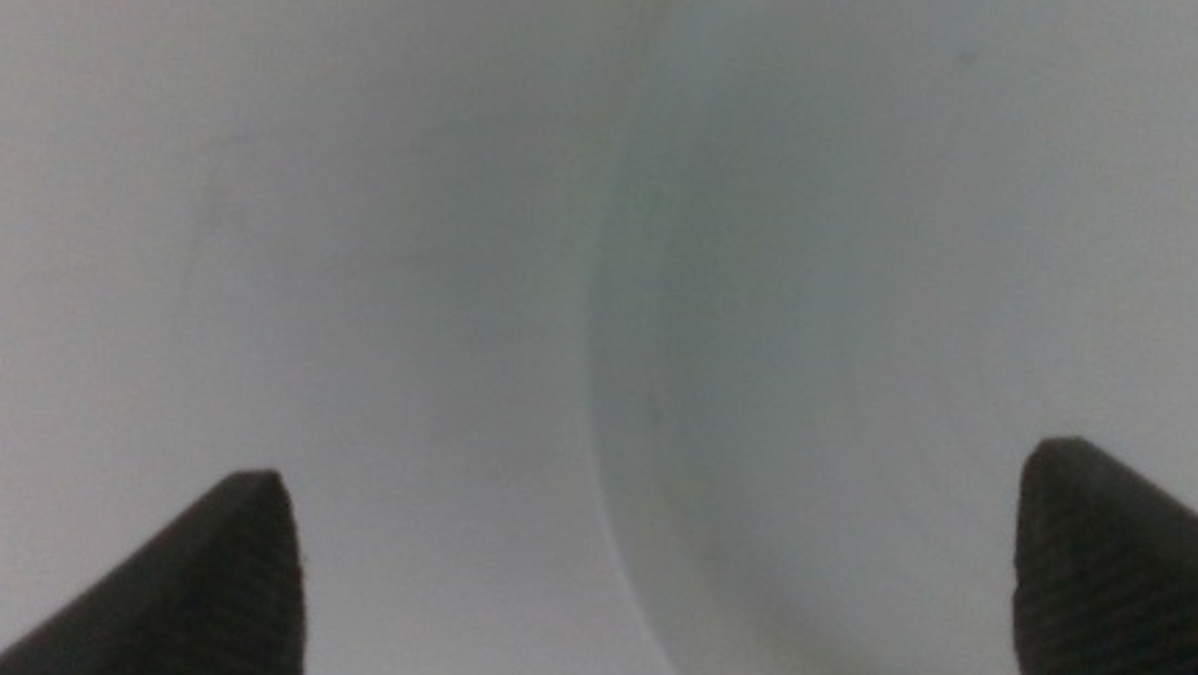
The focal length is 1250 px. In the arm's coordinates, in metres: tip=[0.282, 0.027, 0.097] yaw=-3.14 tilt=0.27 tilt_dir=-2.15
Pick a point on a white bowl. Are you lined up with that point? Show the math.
White bowl: at (1069, 238)
Where the gripper would land: (582, 373)
Error right in the picture ≈ 0.077 m
Error up in the picture ≈ 0.018 m
Picture right, in the arm's axes = (cos(yaw), sin(yaw)) = (cos(-3.14), sin(-3.14)) = (-1.000, -0.002)
Picture up, in the arm's axes = (-sin(yaw), cos(yaw)) = (0.002, -1.000)
Move = error right × picture right + error up × picture up = 0.077 × (-1.000, -0.002) + 0.018 × (0.002, -1.000) = (-0.077, -0.018) m
Goal = tip + move = (0.282, 0.027) + (-0.077, -0.018) = (0.205, 0.009) m
Length of the move = √((-0.077)² + (-0.018)²) = 0.079 m
Lined up (within 0.02 m)? 0.079 ≥ 0.02, so no
